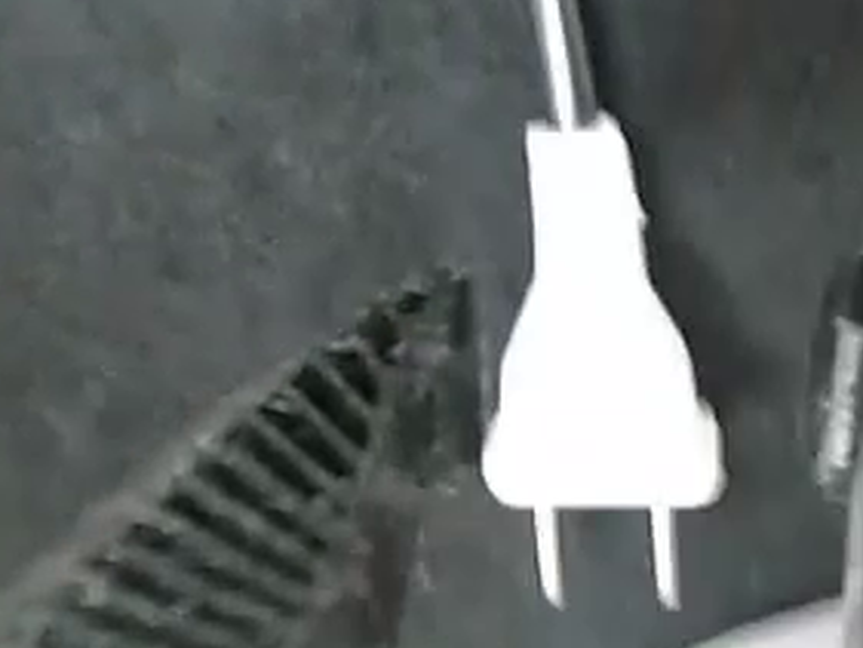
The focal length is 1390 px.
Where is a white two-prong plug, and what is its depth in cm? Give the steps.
Location: (606, 422)
Edges: (602, 509), (612, 122)
Span in pixels = √((612 − 602)² + (509 − 122)²) = 387 px
True span ≈ 3.9 cm
Depth = focal length × true span / span in pixels = 1390 × 3.9 / 387 = 14.0 cm
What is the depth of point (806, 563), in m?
0.16
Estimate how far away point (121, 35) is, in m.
0.14
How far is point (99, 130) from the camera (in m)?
0.14
